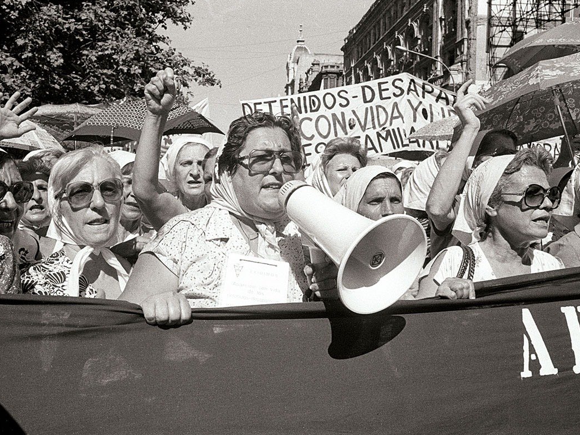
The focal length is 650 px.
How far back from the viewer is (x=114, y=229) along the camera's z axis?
9.86 ft

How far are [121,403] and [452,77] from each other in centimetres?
3086

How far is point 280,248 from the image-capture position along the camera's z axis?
2.48 meters

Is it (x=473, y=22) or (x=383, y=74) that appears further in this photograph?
(x=383, y=74)

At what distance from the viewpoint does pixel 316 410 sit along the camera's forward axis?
86.5 inches

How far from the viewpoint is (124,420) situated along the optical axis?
80.5 inches

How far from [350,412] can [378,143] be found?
5.05m

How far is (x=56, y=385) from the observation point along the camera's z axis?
2.02 metres

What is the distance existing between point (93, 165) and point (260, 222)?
3.16 feet

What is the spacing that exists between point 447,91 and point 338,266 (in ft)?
18.7

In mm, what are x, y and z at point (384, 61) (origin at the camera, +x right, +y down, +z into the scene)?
(7005, -11582, 48402)

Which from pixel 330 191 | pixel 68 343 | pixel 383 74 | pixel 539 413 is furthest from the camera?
pixel 383 74

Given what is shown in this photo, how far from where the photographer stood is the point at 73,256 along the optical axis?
2.89 metres

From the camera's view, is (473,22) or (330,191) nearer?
(330,191)

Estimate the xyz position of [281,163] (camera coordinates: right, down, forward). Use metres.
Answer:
(-0.03, -0.21, 2.51)

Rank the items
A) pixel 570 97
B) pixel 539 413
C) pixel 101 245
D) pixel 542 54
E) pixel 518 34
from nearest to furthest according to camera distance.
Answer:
pixel 539 413
pixel 101 245
pixel 570 97
pixel 542 54
pixel 518 34

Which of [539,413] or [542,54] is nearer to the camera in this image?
[539,413]

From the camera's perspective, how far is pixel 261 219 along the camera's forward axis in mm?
2513

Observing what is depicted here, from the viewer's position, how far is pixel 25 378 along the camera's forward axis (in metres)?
2.01

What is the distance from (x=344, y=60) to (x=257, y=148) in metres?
63.6

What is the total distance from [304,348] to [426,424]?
52 cm

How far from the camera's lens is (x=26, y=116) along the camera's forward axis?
363 centimetres

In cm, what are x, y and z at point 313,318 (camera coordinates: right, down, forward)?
(8, 35, 227)
